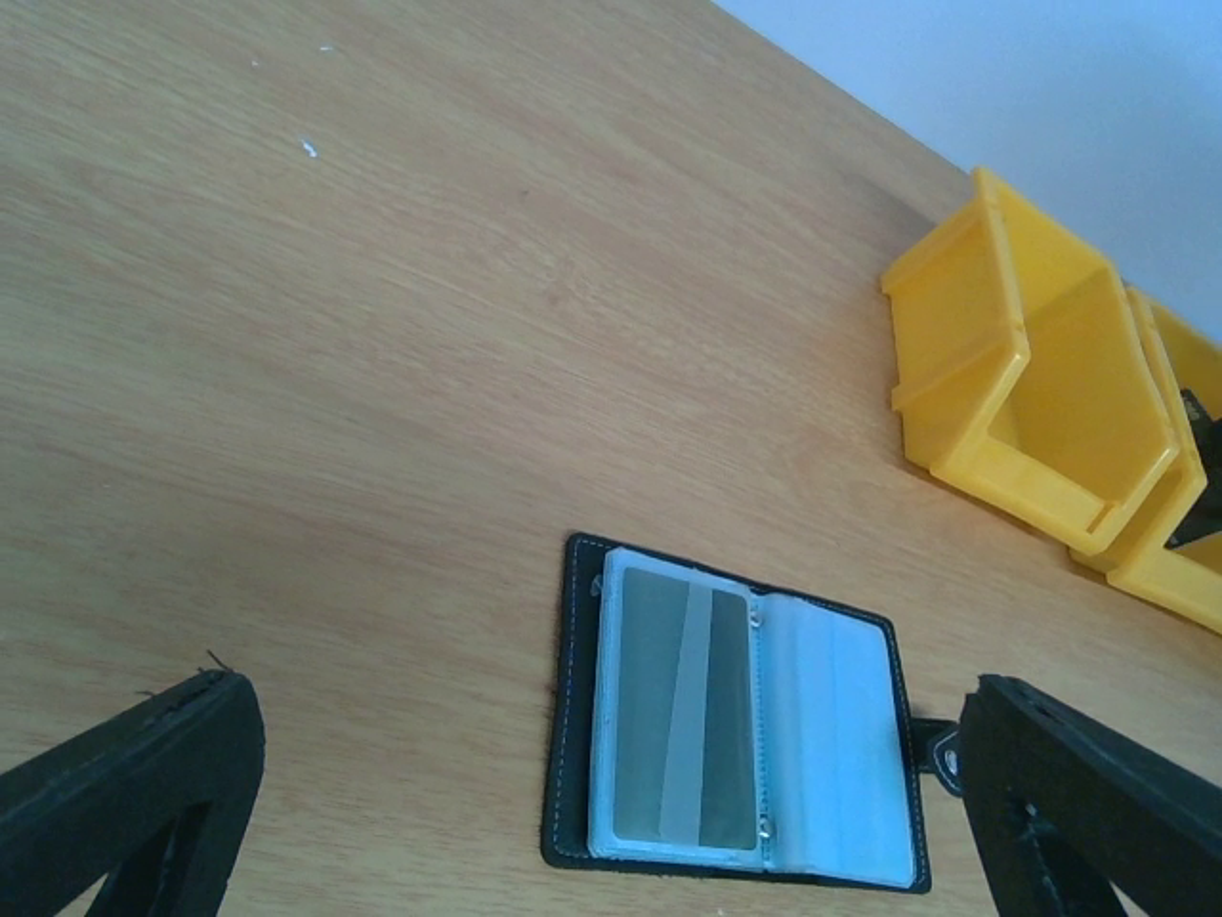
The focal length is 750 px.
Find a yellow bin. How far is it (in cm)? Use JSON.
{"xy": [1028, 400], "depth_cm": 45.7}
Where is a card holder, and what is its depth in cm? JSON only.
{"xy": [732, 736], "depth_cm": 25.1}
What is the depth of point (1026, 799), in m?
0.080
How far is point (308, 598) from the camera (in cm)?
21.4
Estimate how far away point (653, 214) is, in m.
0.375
